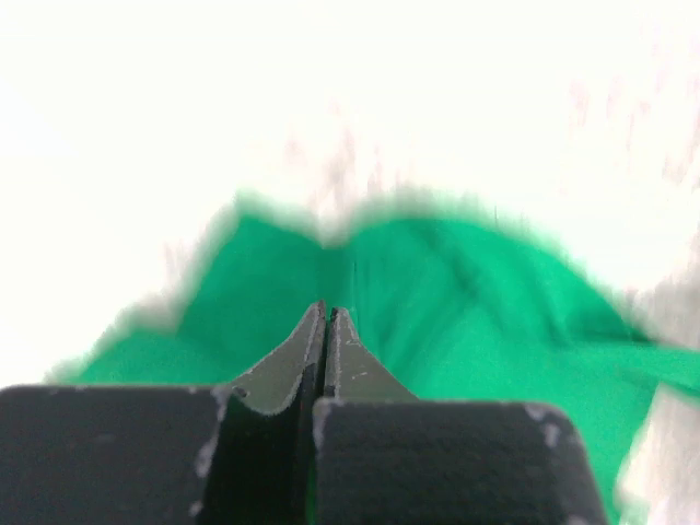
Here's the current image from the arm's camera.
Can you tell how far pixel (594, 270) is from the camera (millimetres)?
about 366 mm
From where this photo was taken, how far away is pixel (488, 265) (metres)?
about 0.311 m
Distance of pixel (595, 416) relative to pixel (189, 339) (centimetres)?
about 32.6 cm
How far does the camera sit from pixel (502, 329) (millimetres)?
about 315 mm
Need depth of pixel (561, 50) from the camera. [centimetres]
about 31.8 cm
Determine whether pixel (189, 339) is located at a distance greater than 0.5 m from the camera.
no
